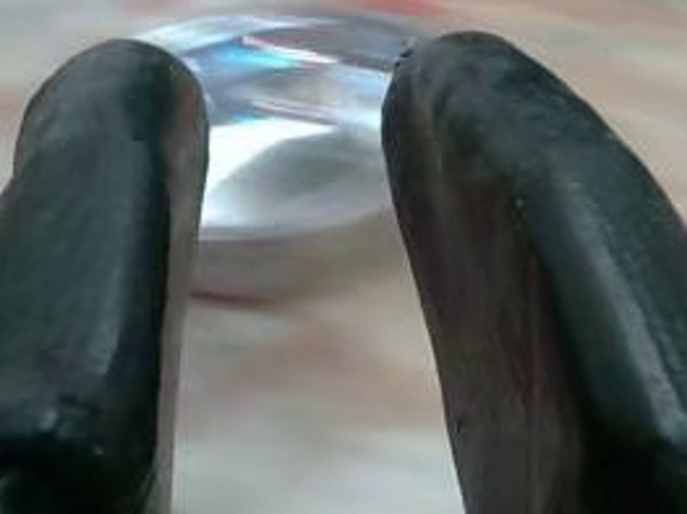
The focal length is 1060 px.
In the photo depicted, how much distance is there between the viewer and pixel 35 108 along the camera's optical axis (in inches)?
3.42

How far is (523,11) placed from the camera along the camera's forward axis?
0.48 metres

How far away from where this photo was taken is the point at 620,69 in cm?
42.9

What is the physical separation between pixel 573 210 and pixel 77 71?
44 mm

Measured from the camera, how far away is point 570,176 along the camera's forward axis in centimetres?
6.9

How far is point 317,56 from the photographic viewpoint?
39.1 cm

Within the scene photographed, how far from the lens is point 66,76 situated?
0.288 feet

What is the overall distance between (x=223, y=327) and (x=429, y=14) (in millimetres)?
228

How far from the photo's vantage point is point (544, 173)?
7.0 cm

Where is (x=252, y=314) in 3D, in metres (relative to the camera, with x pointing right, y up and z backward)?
(-0.028, -0.017, -0.325)

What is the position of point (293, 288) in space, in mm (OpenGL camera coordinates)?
(-16, -9, -331)

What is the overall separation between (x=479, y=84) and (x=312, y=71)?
310 millimetres

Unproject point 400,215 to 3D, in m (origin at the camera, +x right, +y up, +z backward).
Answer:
(0.005, 0.004, -0.101)

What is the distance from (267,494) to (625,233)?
0.21 m

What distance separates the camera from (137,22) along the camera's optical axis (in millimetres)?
528

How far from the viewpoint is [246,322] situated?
0.32 metres
